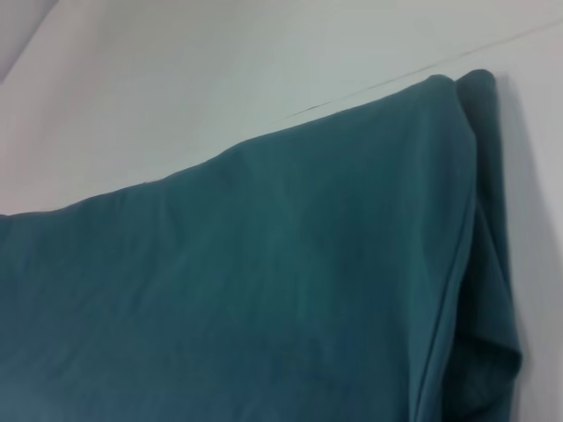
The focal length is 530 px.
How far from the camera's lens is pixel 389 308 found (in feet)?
0.843

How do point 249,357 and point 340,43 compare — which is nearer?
point 249,357

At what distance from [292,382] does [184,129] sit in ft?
0.951

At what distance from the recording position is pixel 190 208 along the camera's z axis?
0.404m

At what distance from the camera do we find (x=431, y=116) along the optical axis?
0.308 metres

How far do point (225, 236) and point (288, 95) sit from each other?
0.132 meters

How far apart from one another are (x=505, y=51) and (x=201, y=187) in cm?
23.1

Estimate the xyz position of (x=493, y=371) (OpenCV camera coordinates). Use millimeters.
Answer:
(84, 64, 219)

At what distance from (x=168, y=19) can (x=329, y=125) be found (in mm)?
407

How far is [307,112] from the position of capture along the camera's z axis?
39.4cm

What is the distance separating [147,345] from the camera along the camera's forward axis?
34.0 cm

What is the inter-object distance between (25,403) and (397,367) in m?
0.276

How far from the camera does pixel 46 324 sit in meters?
0.420

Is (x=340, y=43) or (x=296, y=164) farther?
(x=340, y=43)

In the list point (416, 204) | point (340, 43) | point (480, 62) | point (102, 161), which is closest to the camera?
point (416, 204)

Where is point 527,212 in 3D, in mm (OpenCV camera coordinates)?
(114, 0, 254)

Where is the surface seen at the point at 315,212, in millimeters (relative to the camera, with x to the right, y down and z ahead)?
(17, -1, 322)

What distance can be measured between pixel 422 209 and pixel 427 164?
0.100ft

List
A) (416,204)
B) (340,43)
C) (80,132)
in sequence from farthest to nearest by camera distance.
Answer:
(80,132) > (340,43) > (416,204)

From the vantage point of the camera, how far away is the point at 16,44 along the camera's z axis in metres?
1.016

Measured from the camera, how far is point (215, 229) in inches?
14.66

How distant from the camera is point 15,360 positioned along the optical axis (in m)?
0.414
